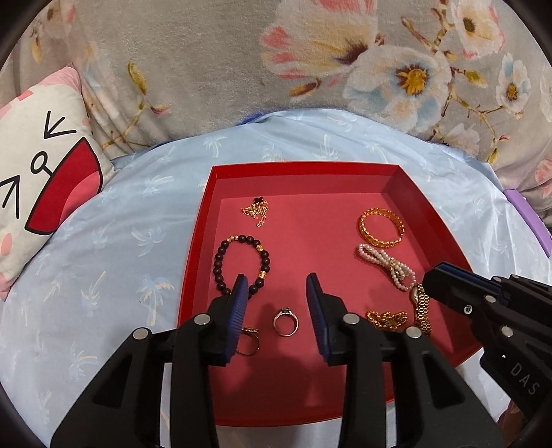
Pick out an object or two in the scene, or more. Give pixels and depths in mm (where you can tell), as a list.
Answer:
- gold bangle (381, 227)
- silver ring (285, 317)
- dark beaded bracelet (242, 265)
- floral blanket (242, 69): 265 mm
- cat-face pillow (41, 179)
- gold watch (423, 307): 152 mm

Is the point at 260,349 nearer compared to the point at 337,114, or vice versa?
the point at 260,349

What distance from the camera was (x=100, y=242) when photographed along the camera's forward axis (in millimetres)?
205

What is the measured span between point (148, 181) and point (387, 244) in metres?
0.319

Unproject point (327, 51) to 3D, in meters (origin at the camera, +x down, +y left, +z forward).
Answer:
(-0.259, -0.077, 0.234)

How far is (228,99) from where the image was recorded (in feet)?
1.015

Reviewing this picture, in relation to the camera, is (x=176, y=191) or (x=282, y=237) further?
(x=176, y=191)

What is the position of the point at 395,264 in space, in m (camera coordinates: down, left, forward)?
(0.039, -0.115, 0.178)

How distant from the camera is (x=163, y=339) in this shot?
69 millimetres

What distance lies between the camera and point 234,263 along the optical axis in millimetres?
195

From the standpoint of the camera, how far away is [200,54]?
23.3 centimetres

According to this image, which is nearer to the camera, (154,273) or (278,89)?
(154,273)

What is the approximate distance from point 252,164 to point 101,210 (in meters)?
0.233

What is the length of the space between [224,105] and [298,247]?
0.904 ft

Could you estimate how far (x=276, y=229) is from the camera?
0.744ft

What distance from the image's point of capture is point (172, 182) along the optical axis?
26.8cm

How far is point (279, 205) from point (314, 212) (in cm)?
4.2

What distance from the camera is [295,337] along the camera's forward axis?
148mm
